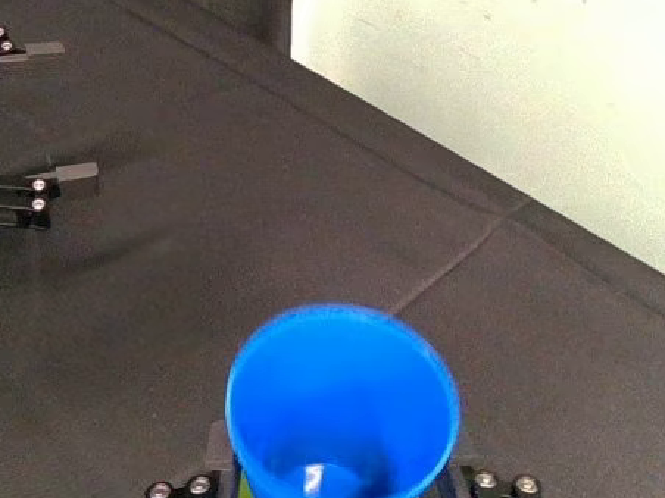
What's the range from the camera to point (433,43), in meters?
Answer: Roughly 0.754 meters.
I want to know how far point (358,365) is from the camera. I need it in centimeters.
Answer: 17.4 centimeters.
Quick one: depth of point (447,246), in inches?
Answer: Approximately 15.5 inches.
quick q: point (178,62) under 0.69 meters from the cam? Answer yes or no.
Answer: Yes.
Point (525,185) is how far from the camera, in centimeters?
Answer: Estimated at 75.2 centimeters.
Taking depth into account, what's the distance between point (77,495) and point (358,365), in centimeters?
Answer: Close to 16.9 centimeters.
